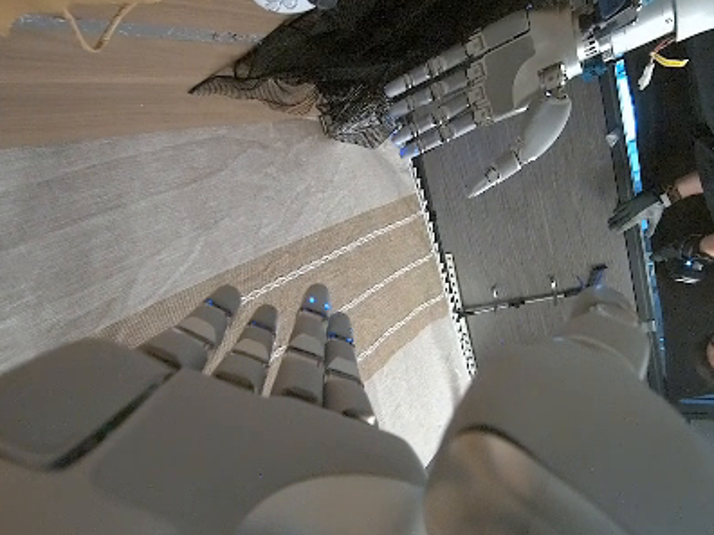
Q: How much extra distance from the camera does the surface at (633, 114) have compared with the surface at (619, 17)? In m, please. Leave out the unit.
A: 1.350
Q: How far into the scene is the surface at (305, 96), counting from the camera? In m, please. Leave out the unit.
A: 0.656
Q: I want the depth gap: how far behind the surface at (357, 265) is the surface at (502, 296)? In m, please. Leave out the unit.
A: 1.307
